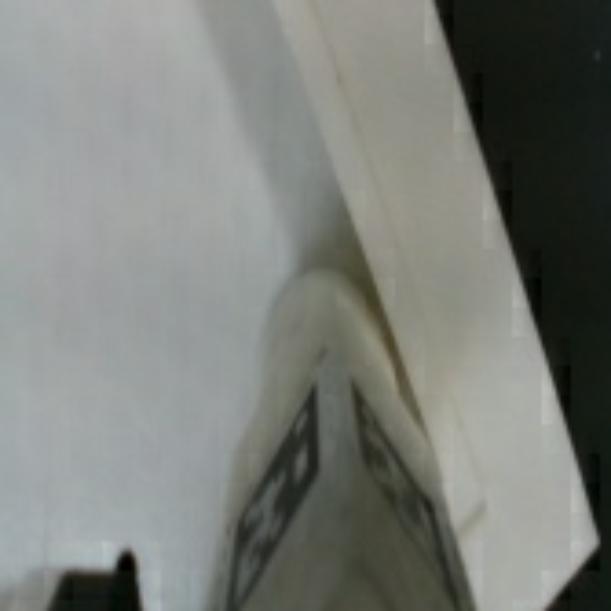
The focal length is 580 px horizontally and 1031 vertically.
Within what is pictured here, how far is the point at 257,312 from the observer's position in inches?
5.77

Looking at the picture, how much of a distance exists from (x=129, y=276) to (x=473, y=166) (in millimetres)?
83

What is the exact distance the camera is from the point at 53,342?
0.481 feet

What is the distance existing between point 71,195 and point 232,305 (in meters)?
0.04

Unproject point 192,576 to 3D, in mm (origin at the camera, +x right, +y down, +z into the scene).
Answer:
(-30, 40, 156)

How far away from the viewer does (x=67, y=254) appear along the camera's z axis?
0.14 m

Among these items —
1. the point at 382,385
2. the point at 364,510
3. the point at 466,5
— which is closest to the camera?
the point at 364,510

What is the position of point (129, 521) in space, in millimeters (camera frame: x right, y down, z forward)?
(-45, 31, 153)

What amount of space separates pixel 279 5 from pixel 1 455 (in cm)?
9.7

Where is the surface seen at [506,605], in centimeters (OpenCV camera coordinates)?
(4.6, 3.9, 13.1)

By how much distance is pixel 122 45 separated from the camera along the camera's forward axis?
0.14 meters

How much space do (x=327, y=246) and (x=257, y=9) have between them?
0.118 ft

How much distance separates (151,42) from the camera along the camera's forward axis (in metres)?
0.14

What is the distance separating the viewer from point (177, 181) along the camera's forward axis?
0.465 ft

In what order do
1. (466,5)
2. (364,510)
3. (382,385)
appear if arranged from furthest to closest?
(466,5), (382,385), (364,510)

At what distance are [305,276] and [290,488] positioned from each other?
0.06m

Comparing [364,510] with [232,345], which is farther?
[232,345]

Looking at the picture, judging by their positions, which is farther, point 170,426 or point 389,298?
point 170,426

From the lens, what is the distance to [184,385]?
0.15 meters

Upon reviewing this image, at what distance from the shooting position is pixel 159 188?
142 millimetres

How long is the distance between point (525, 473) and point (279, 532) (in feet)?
0.23

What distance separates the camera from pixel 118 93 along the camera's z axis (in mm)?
139
